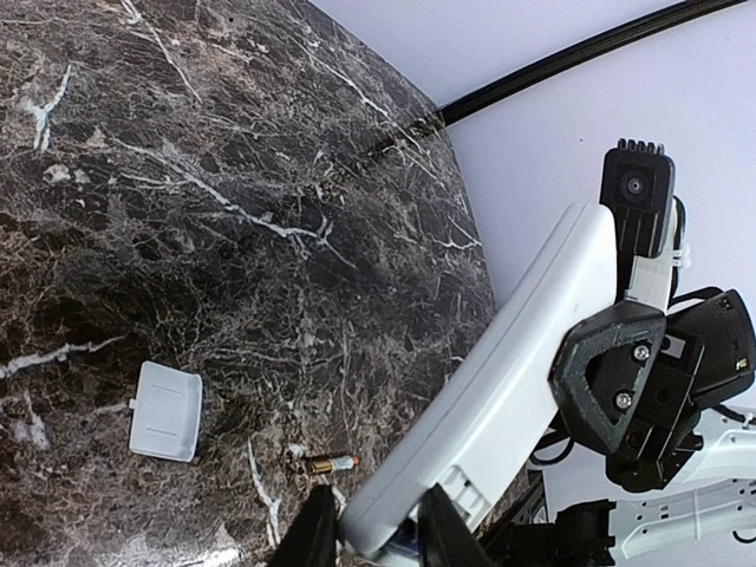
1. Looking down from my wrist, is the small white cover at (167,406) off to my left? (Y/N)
Y
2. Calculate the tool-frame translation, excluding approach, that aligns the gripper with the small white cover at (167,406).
left 109 mm / down 49 mm
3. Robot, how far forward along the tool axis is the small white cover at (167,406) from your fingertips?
84 mm
